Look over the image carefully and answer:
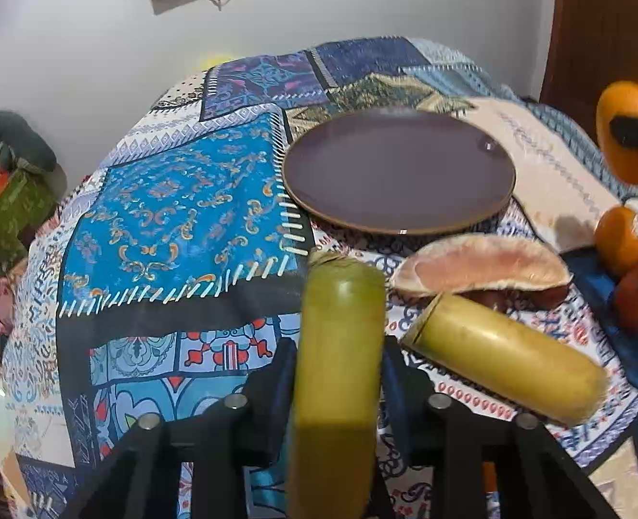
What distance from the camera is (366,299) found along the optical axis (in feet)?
0.322

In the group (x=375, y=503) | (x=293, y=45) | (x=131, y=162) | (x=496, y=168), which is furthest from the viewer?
(x=293, y=45)

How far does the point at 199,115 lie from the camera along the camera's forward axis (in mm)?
379

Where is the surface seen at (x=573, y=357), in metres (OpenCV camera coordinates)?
(0.118, 0.045, 0.094)

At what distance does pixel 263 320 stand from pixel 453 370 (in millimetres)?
108

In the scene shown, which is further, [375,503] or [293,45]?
[293,45]

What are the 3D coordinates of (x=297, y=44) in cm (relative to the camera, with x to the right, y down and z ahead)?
(-11.2, -94.5, 105.0)

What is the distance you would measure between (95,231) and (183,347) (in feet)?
0.486

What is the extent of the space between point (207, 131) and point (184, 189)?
14.2cm

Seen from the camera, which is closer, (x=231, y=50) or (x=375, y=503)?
(x=375, y=503)

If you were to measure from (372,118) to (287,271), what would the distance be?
19.9 cm

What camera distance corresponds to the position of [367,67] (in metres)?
0.442

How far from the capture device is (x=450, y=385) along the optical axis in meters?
0.129

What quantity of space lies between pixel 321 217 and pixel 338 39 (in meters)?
1.319

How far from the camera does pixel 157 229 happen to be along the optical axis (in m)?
0.221

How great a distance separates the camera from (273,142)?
29.0 centimetres

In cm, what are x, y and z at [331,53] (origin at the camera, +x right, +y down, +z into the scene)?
(1.7, -42.2, 50.2)

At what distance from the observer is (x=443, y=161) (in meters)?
0.237

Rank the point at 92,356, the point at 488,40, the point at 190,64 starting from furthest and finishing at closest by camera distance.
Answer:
the point at 488,40 > the point at 190,64 > the point at 92,356

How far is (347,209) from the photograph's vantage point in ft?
0.660

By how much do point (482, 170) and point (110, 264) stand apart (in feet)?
1.041

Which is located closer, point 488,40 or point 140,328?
point 140,328

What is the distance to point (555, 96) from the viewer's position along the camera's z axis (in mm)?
1330
